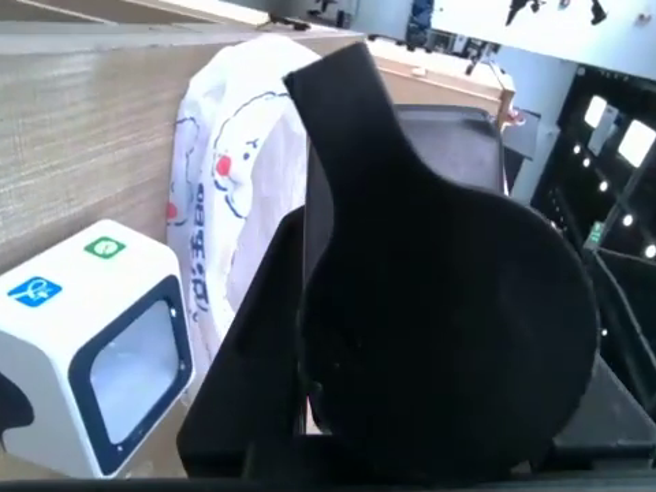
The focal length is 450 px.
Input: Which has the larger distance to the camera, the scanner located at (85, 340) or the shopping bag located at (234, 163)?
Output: shopping bag
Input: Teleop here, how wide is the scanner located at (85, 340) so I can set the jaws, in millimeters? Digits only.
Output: 98
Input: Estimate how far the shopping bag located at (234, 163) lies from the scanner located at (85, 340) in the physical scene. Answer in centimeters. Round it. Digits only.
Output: 14
